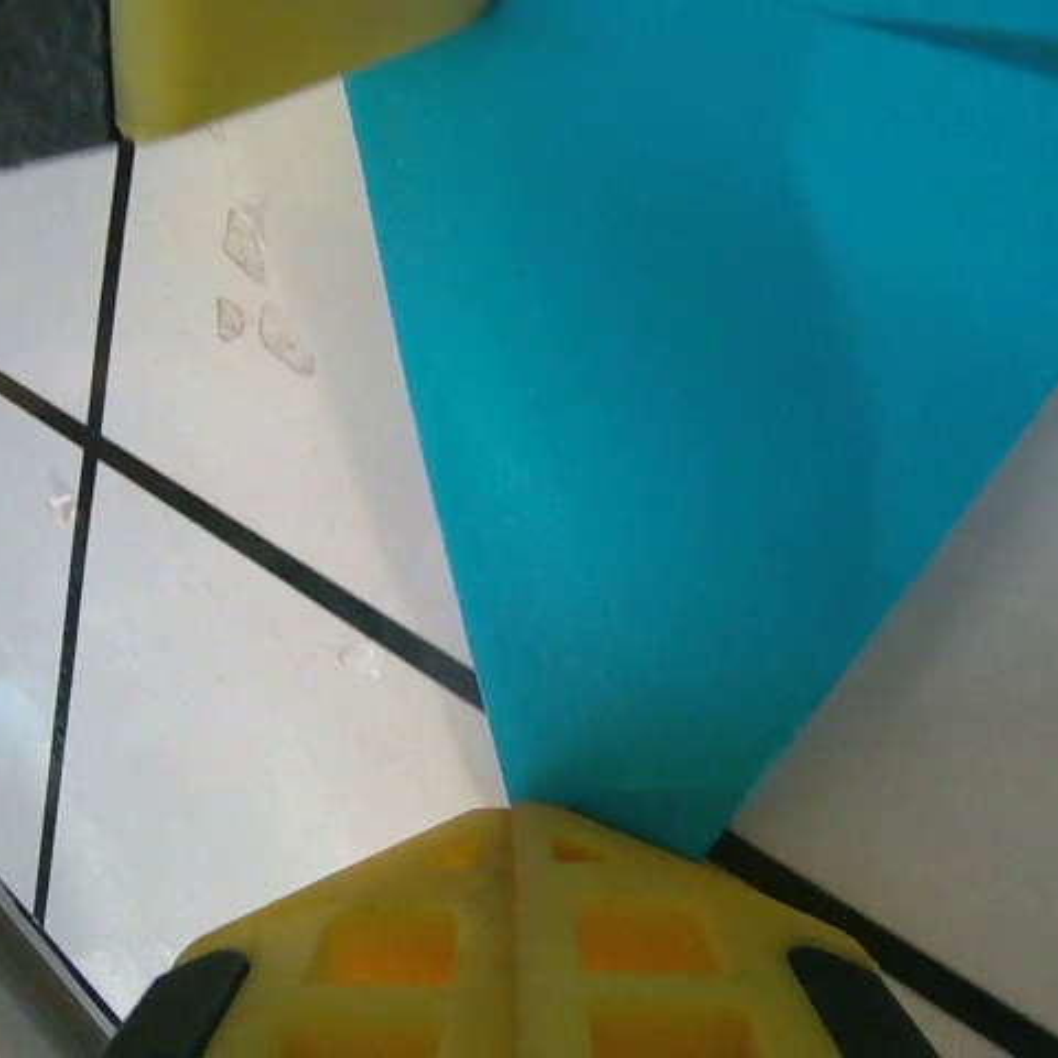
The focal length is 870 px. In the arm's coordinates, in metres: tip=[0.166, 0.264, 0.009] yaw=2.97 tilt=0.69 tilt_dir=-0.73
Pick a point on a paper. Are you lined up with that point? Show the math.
Paper: pixel (713, 375)
Going straight down, the gripper lands at: (527, 848)
Gap right in the image: about 0.021 m
Gap up in the image: about 0.050 m
Image right, in the arm's axes = (cos(yaw), sin(yaw)) = (cos(2.97), sin(2.97)) = (-0.985, 0.171)
Image up, in the arm's axes = (-sin(yaw), cos(yaw)) = (-0.171, -0.985)
Move = gap right * image right + gap up * image up = 0.021 * (-0.985, 0.171) + 0.050 * (-0.171, -0.985) = (-0.029, -0.046) m
Goal = tip + move = (0.166, 0.264) + (-0.029, -0.046) = (0.137, 0.218) m
Distance to move = sqrt((-0.029)^2 + (-0.046)^2) = 0.054 m
Lined up (within 0.02 m)? 0.054 >= 0.02, so no
